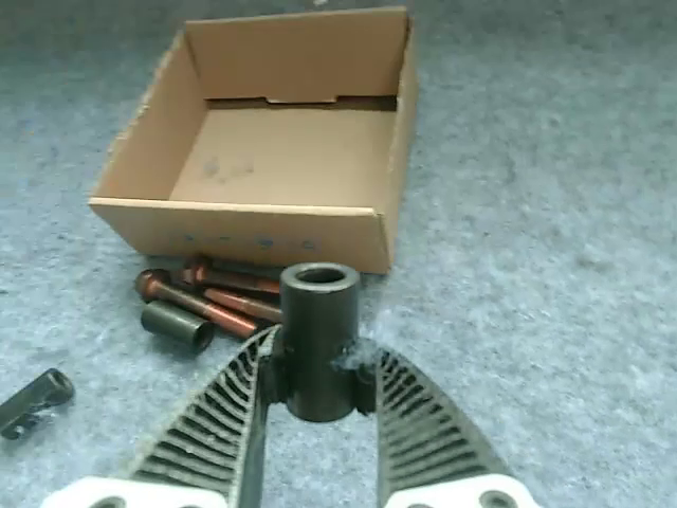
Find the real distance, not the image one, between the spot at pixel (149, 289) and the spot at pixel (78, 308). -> About 5.2 cm.
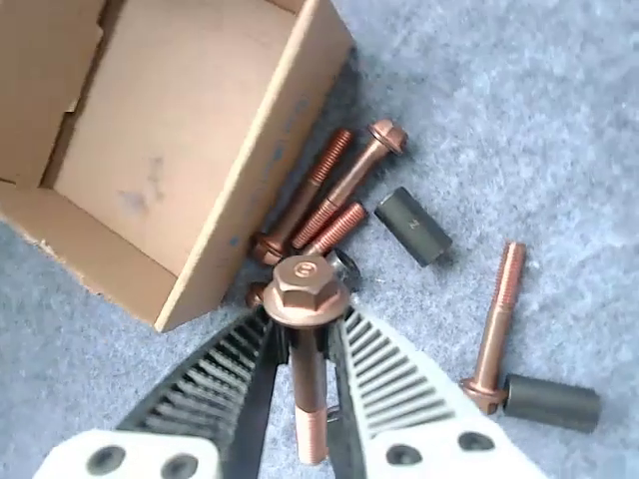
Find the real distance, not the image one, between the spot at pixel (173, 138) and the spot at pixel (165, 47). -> About 4.6 cm.
